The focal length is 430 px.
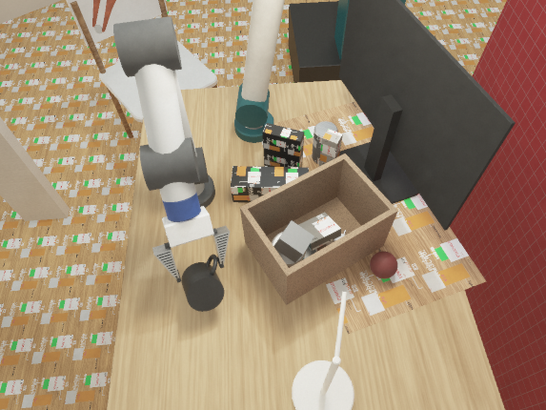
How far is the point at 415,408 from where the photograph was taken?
90.8cm

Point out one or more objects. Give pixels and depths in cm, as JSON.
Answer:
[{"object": "monitor", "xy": [414, 105], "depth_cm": 94.8}, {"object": "mug", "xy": [203, 285], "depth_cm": 95.3}, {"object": "box", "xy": [260, 180], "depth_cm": 114.9}]

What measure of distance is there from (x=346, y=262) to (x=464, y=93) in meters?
0.467

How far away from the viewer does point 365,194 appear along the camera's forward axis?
104.8cm

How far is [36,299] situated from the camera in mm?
1957

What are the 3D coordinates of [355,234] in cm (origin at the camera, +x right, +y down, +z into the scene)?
(18.2, 6.4, 94.6)

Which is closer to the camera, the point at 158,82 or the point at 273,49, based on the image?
the point at 158,82

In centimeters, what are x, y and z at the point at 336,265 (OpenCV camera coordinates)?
(15.2, 14.4, 102.5)

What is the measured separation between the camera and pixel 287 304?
1.037m

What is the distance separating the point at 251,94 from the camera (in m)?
1.189

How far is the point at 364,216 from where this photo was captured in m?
1.109

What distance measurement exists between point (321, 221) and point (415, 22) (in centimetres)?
48.4

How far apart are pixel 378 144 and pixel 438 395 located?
60.2 centimetres

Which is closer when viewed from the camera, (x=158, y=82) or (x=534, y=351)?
(x=158, y=82)

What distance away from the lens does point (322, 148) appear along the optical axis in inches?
44.31

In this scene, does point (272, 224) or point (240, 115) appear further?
point (240, 115)

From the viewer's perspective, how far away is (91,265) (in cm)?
204.4

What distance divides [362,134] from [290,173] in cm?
31.4
